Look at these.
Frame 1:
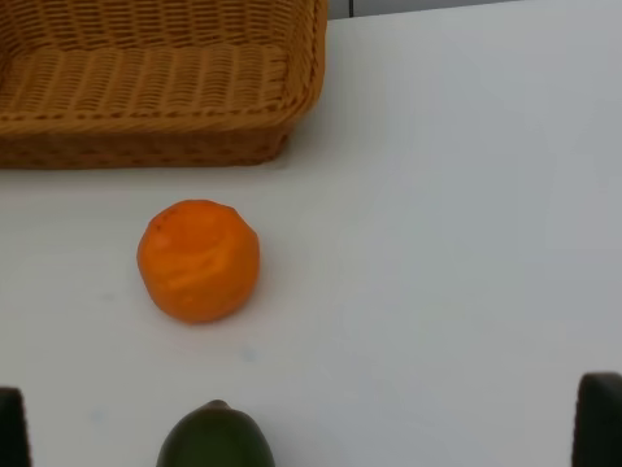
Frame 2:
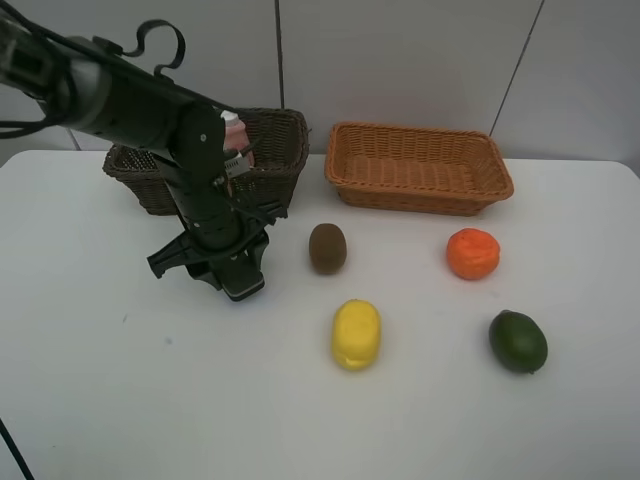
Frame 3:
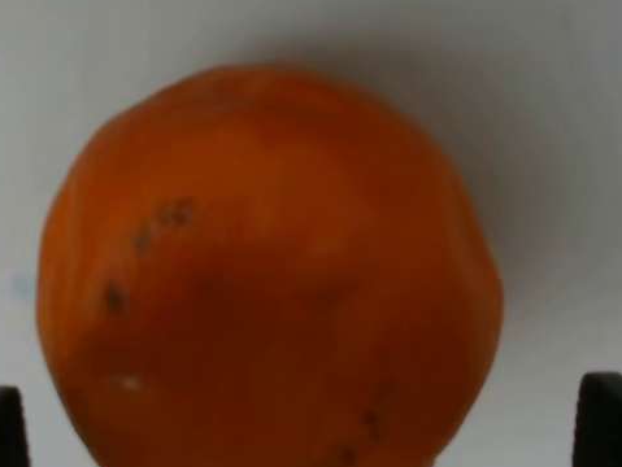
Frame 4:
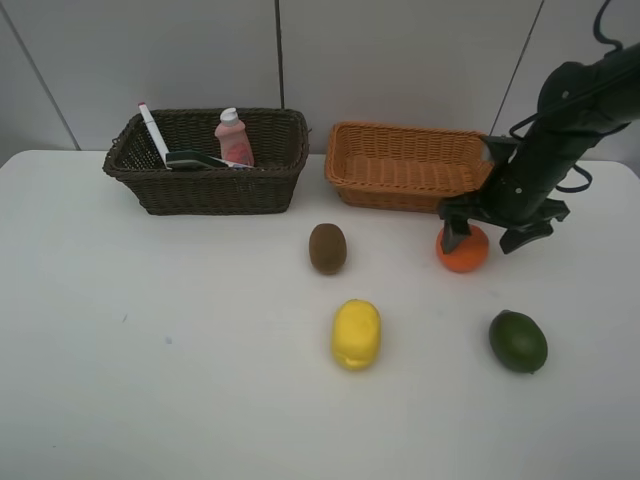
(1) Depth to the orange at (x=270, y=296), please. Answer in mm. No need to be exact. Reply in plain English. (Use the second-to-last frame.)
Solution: Somewhere near 108 mm.
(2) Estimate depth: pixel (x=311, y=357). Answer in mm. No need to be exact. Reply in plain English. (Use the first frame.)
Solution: It's roughly 443 mm from the lens.
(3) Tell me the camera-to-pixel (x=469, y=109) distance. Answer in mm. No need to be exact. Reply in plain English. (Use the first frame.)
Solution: About 579 mm.
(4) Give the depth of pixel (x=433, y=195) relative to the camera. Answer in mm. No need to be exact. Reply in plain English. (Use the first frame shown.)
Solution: The camera is 523 mm from pixel (x=433, y=195).
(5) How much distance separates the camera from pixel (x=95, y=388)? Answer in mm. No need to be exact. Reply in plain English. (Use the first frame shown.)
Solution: I'd say 437 mm.
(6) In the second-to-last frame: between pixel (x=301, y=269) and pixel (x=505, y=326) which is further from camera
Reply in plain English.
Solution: Pixel (x=505, y=326), by depth.
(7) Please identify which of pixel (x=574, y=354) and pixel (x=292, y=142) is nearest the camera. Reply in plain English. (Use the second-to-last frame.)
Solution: Should be pixel (x=292, y=142).
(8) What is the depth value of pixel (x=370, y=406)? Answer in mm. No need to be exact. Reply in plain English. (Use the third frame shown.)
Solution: Its depth is about 111 mm.
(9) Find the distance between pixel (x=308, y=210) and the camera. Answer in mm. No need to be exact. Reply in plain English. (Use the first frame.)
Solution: Around 520 mm.
